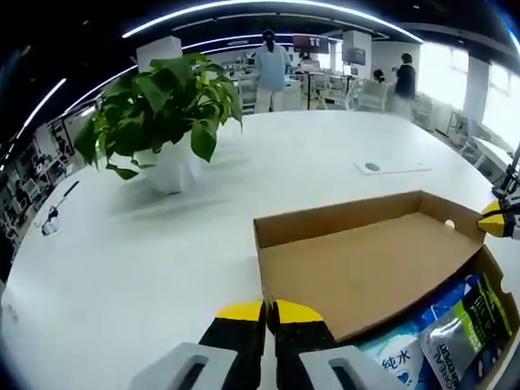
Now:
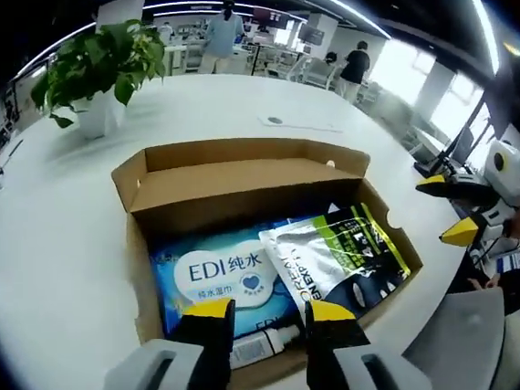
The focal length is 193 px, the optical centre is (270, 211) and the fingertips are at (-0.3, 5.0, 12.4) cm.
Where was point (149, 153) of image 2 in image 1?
[260, 226]
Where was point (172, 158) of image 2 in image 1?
[288, 230]
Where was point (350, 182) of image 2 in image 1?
[476, 252]
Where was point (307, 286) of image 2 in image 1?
[450, 374]
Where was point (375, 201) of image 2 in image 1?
[492, 268]
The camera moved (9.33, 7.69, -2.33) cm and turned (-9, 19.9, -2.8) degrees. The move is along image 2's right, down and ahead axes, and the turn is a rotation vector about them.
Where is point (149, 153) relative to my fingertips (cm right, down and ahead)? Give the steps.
Same point in image 1: (260, 226)
Lens distortion: too large to triangulate
Estimated depth: about 24.2 cm
Right of the camera: about -18.6 cm
Down from the camera: about -8.8 cm
Offset = (right, down, depth) - fingertips = (-18.6, -8.8, 24.2) - (-0.3, 5.0, 12.4) = (-18.3, -13.8, 11.8) cm
Is that point where the fingertips would close? no
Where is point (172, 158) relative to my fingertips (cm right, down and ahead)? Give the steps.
Same point in image 1: (288, 230)
Lens distortion: too large to triangulate
Estimated depth: about 26.5 cm
Right of the camera: about -15.4 cm
Down from the camera: about -8.3 cm
Offset = (right, down, depth) - fingertips = (-15.4, -8.3, 26.5) - (-0.3, 5.0, 12.4) = (-15.1, -13.3, 14.1) cm
Is that point where the fingertips would close? no
